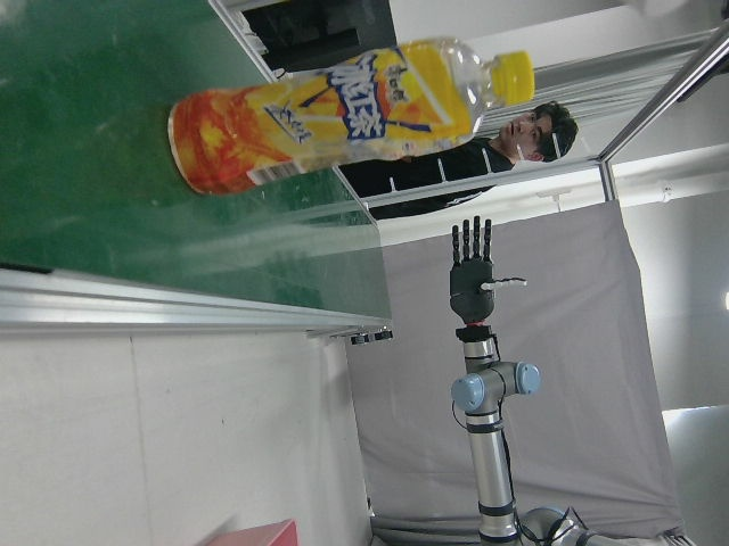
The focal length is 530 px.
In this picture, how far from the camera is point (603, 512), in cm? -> around 155.8 cm
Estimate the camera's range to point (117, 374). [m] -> around 0.557 m
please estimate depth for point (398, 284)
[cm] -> around 172.9 cm
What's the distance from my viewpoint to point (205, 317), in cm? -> around 34.1 cm
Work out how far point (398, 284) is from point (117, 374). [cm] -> around 123.0 cm
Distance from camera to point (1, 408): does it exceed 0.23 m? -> yes
